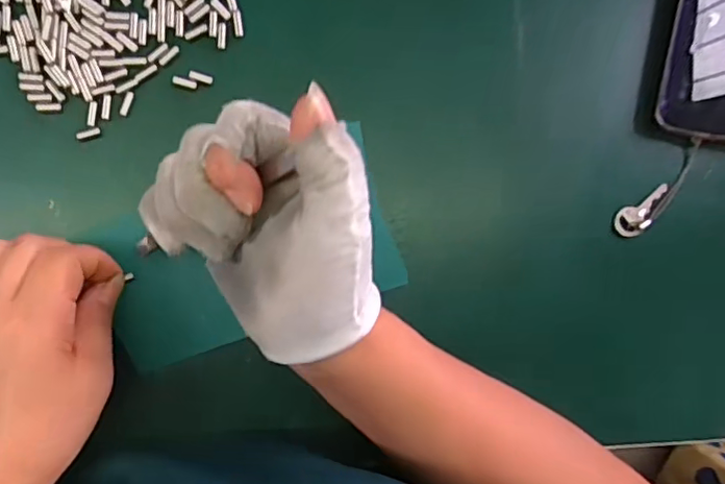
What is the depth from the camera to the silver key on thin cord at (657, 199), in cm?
36.1
